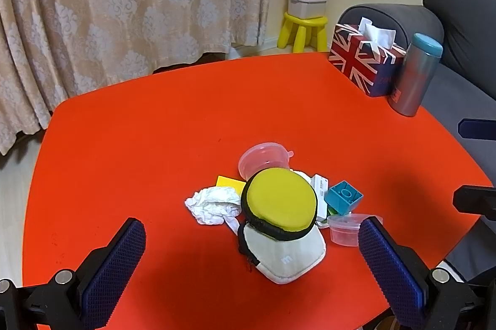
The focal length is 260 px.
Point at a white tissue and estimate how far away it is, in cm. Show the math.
Location: (215, 205)
Opposite edges: (208, 225), (219, 186)
Size in pixels = √((219 - 208)² + (225 - 186)²) = 41 px
Real size ≈ 4.4 cm
Depth = focal length × real size / size in pixels = 260 × 4.4 / 41 = 27.9 cm
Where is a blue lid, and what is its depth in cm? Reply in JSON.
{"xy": [425, 43], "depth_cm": 34.0}
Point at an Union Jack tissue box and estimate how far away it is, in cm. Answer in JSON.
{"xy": [372, 65], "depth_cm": 44.1}
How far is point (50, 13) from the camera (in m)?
0.65
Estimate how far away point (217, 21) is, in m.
1.19
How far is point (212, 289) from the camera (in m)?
0.22
